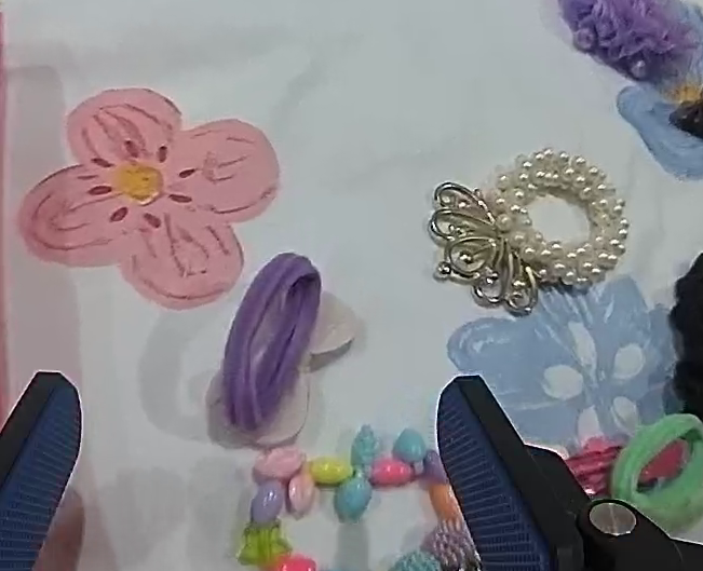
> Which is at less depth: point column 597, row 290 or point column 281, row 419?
point column 281, row 419
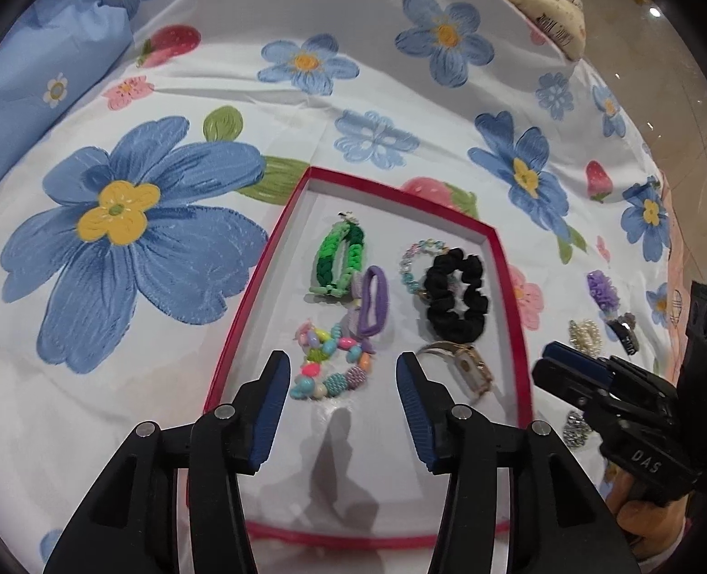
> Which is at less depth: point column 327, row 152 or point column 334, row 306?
point column 334, row 306
